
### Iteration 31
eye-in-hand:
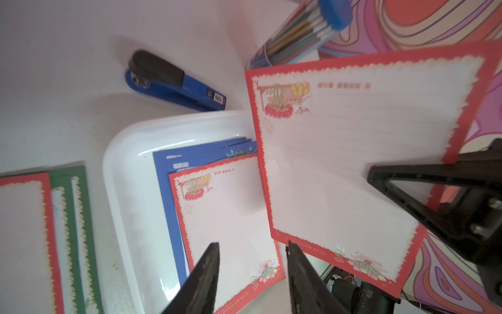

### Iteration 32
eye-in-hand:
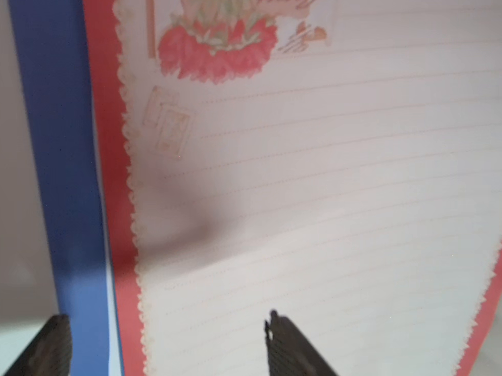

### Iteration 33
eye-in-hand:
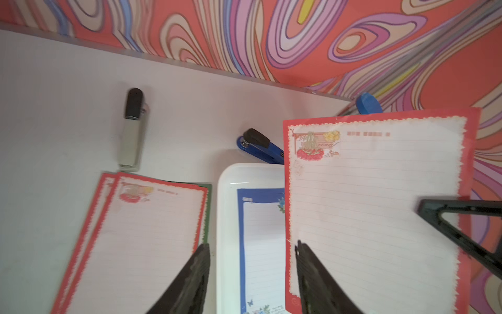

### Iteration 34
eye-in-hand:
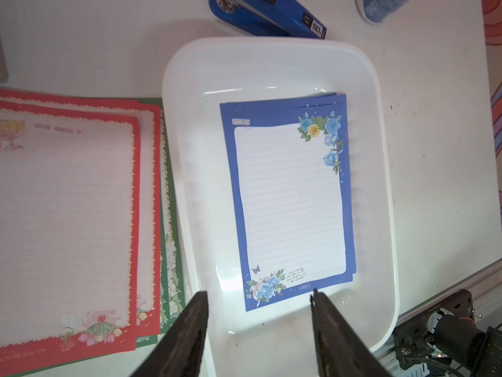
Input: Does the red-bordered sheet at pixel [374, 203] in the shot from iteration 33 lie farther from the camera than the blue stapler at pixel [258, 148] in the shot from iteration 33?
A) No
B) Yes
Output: A)
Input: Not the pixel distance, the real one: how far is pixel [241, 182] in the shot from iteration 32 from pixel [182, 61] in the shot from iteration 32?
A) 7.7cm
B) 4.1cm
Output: B)
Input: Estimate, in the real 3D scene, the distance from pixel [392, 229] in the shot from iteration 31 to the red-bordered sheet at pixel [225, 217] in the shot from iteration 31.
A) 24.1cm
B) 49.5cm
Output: A)
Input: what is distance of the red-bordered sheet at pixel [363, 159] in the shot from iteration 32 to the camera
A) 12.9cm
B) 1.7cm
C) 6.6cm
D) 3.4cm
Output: A)
